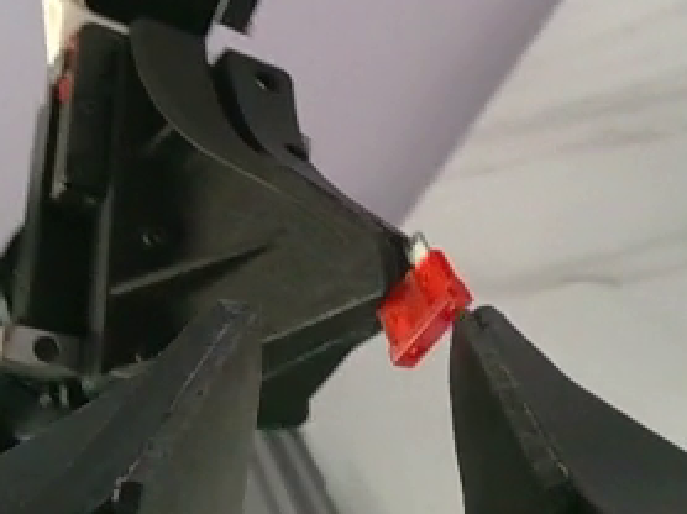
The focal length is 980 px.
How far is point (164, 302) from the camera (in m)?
0.218
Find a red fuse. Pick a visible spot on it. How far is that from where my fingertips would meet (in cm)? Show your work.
Where the fingertips would meet: pixel (335, 326), depth ≈ 14.9 cm
Red fuse: pixel (418, 312), depth ≈ 16.8 cm
Ahead = object depth - fingertip depth = 16.8 - 14.9 = 1.9 cm
Right of the fingertips ≈ 1.4 cm
Down from the fingertips ≈ 0.0 cm
Total distance = √(ahead² + right² + down²) = √(1.9² + 1.4² + 0.0²) = 2.4 cm
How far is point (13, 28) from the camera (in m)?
0.683
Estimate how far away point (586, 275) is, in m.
0.540
